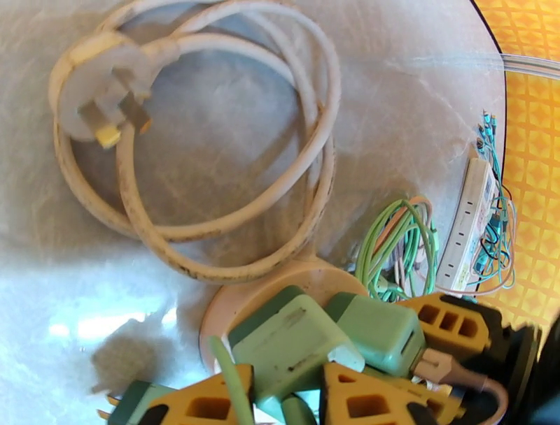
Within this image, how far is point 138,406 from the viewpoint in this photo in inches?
4.11

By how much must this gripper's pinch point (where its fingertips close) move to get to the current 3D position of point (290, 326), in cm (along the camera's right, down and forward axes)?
(0.1, -1.3, 1.0)

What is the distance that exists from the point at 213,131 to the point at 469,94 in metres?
0.349

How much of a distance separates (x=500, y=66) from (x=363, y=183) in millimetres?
563

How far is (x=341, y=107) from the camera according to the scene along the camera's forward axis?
0.539 ft

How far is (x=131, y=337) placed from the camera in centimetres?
12.2

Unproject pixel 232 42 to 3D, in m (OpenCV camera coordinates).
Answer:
(-0.022, -0.079, 0.108)

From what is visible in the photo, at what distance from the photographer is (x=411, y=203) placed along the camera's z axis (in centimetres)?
22.6

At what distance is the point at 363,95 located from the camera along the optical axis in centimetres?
17.3

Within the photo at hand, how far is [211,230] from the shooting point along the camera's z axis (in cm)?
12.5

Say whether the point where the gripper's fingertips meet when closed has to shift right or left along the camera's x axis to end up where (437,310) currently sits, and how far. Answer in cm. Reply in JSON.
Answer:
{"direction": "right", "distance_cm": 7.5}

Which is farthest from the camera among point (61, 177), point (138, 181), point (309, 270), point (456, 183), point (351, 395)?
point (456, 183)

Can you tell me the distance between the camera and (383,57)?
0.176 metres

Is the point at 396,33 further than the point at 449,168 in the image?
No

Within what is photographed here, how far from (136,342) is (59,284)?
0.049 meters

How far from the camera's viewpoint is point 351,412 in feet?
0.221

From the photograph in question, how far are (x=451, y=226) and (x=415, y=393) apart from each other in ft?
0.951

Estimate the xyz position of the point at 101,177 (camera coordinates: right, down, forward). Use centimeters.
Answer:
(-7.1, -1.9, 9.8)

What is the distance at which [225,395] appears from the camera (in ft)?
0.222

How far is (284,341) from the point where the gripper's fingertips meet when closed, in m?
0.010

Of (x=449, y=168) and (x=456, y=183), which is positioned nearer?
(x=449, y=168)

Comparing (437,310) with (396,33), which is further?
(396,33)

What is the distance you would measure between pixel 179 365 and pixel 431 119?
0.920 ft

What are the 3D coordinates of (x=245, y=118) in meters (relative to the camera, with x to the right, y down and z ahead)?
(-0.017, -0.050, 0.130)

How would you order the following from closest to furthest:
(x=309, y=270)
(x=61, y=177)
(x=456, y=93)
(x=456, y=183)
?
(x=61, y=177), (x=309, y=270), (x=456, y=93), (x=456, y=183)

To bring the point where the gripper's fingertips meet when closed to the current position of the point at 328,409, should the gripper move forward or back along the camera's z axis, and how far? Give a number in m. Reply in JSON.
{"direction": "back", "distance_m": 0.027}

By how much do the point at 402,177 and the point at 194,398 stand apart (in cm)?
21.6
